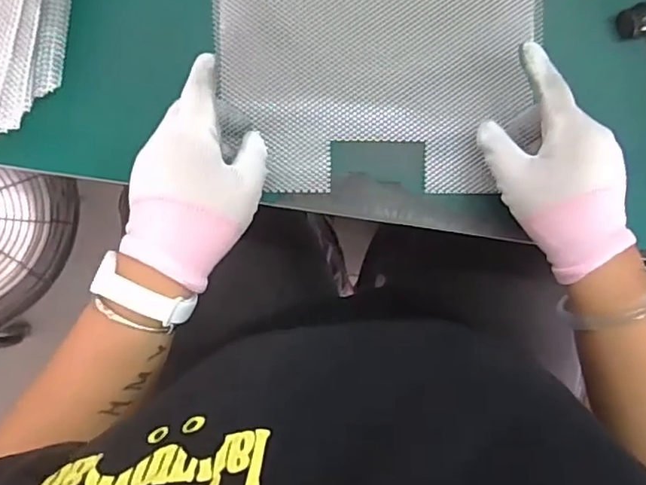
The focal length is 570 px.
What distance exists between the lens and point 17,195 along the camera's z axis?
987 mm

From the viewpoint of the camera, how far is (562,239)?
37.8cm

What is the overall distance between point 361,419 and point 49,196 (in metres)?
0.92

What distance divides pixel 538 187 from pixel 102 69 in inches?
13.31

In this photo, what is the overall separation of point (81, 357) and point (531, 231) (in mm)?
316

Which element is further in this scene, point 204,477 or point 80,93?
point 80,93

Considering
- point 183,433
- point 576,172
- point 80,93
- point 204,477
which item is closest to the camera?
point 204,477

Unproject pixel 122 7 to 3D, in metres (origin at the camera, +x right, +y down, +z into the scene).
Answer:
(-0.154, -0.182, 0.445)

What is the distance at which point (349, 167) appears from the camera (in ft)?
1.49

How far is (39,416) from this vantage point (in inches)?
14.94

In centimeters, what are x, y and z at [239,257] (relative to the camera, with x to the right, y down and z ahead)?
(-8.4, 1.5, 58.8)

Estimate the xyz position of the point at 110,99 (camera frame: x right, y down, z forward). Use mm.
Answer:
(-162, -110, 445)

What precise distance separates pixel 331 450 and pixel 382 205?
9.43 inches

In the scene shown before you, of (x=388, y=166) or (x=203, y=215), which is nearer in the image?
(x=203, y=215)

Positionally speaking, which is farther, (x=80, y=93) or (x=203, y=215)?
(x=80, y=93)

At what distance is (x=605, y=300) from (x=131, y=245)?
325 mm

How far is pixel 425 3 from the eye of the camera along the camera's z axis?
454mm

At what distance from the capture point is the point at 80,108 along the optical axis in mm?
444

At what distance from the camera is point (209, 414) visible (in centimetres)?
27.9

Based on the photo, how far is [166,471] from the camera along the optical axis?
24.9cm

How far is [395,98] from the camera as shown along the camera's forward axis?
453 mm

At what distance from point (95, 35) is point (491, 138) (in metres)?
0.31

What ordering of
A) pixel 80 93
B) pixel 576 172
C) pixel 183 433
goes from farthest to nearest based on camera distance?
pixel 80 93, pixel 576 172, pixel 183 433
